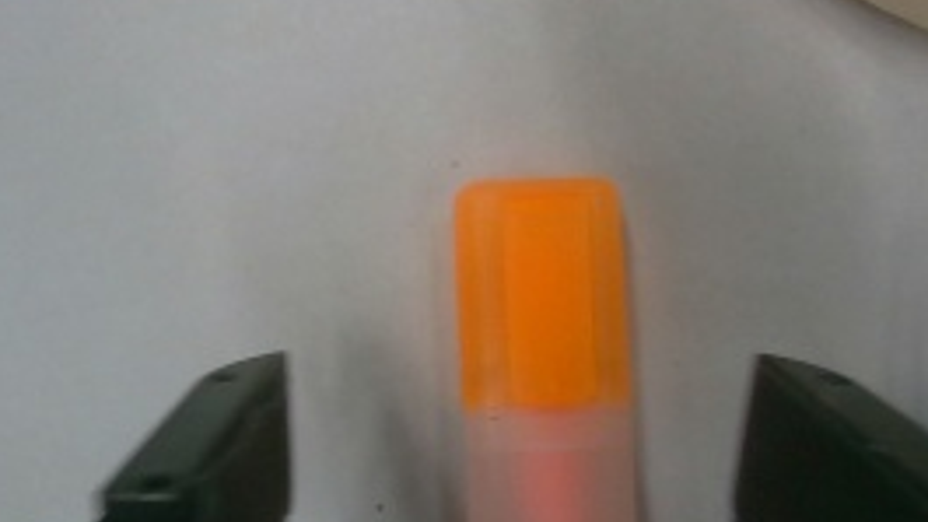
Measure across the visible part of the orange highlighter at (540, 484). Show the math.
Actual size ~ 2.5 cm
Edge pixels: (466, 487), (634, 481)
Size in pixels = sqrt((634 - 466)**2 + (487 - 481)**2) = 168 px
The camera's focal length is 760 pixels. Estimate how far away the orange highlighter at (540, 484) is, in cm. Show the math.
Depth = focal length * actual size / size in pixels = 760 * 2.5 / 168 = 11.3 cm
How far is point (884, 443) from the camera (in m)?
0.074
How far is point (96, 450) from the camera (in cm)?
12.8
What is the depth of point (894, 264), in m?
0.130
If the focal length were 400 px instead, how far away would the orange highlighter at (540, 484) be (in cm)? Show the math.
Depth = focal length * actual size / size in pixels = 400 * 2.5 / 168 = 6.0 cm
